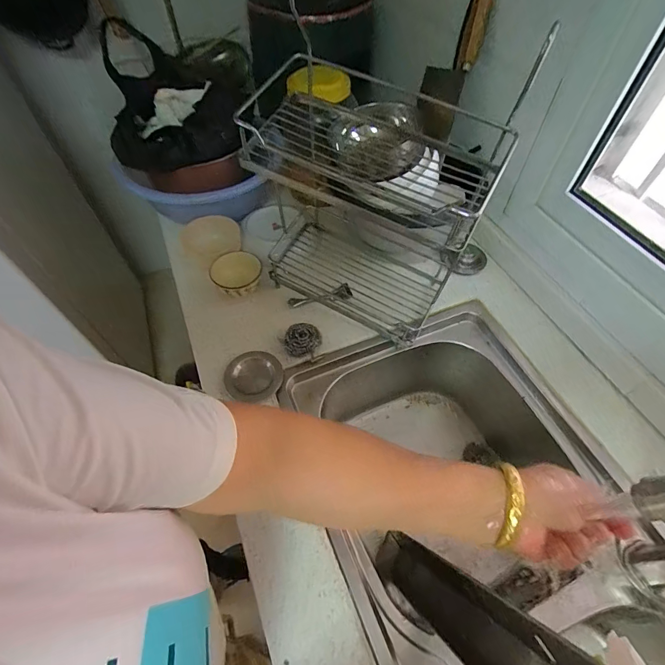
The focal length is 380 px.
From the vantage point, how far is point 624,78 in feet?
1.496

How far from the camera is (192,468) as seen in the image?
0.768ft

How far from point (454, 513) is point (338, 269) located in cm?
48.7

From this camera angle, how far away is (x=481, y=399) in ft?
2.391

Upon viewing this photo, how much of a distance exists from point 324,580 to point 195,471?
0.968 ft

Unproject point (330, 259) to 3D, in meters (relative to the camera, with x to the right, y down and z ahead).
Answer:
(-0.004, -0.137, 0.712)

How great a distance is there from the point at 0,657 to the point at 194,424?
12.2 centimetres

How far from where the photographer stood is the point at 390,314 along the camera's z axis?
2.174 ft

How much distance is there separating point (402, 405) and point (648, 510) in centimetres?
54.5

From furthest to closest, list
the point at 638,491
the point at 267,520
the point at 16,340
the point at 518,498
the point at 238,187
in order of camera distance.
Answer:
the point at 238,187
the point at 267,520
the point at 518,498
the point at 638,491
the point at 16,340

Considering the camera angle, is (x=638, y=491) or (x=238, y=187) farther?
(x=238, y=187)

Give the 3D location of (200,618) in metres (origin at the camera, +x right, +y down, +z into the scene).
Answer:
(-0.083, 0.180, 0.239)

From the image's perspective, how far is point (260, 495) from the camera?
282 millimetres

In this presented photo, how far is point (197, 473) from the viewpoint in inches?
9.35

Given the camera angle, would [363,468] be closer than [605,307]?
Yes

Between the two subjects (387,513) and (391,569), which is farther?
(391,569)

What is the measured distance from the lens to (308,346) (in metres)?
0.602

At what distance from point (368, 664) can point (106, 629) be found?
12.80 inches

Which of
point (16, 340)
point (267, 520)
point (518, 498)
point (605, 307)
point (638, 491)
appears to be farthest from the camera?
point (605, 307)

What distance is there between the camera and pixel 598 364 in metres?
0.613

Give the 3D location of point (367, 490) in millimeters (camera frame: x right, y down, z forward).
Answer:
(27, 119, 287)

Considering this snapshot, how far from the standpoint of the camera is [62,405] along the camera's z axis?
182 millimetres
